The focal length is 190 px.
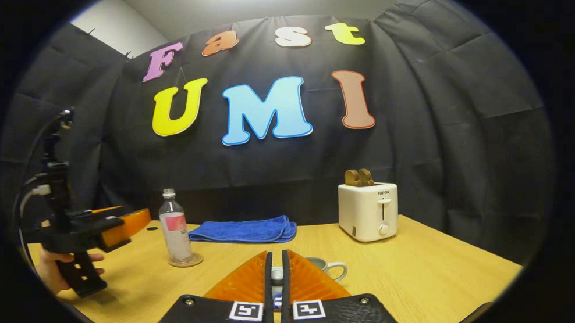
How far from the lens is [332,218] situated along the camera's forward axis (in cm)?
65.0

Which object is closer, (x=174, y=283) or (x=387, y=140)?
(x=174, y=283)

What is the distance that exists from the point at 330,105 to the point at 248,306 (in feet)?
2.439

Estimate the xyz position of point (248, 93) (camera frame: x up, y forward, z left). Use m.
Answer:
(0.319, 0.711, 0.157)

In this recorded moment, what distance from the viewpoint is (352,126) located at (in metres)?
0.689

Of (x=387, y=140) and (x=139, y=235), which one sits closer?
(x=139, y=235)

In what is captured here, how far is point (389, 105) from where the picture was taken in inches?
27.41

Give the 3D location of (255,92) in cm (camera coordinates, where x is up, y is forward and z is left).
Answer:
(32.4, 71.3, 12.8)

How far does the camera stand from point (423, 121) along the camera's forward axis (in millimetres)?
613

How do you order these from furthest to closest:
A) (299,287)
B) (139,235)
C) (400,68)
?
(400,68) > (139,235) > (299,287)

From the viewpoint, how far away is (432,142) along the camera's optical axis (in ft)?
1.920

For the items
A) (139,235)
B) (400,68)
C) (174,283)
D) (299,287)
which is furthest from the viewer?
(400,68)

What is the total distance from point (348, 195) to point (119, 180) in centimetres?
101.7

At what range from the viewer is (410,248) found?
0.325 m

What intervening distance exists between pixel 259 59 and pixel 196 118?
0.428 m

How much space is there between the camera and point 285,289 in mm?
78

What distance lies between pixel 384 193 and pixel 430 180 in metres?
0.377

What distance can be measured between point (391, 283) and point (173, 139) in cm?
87.7

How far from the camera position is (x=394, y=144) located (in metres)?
0.676

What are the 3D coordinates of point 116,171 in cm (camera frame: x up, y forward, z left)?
(-3.8, 64.2, 85.4)

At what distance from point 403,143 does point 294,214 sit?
1.782ft

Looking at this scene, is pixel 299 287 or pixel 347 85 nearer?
pixel 299 287

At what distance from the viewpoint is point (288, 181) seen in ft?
2.171
